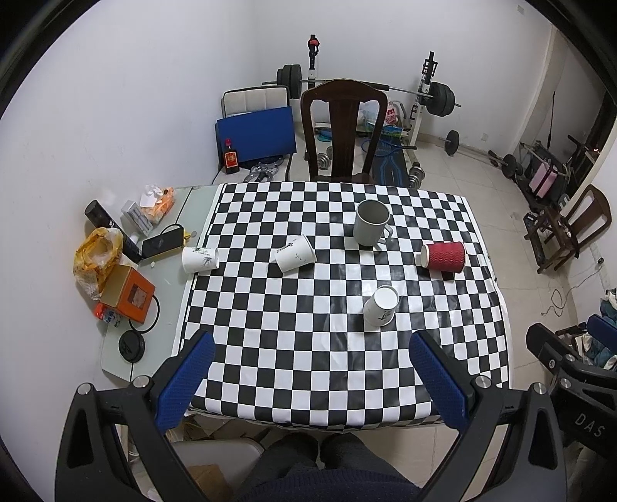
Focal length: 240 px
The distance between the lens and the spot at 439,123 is 1949mm.
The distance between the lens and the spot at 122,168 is 513mm.
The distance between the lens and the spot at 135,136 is 535mm.
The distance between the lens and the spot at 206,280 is 562mm.
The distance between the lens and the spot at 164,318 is 510mm.
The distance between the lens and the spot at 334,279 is 560mm.
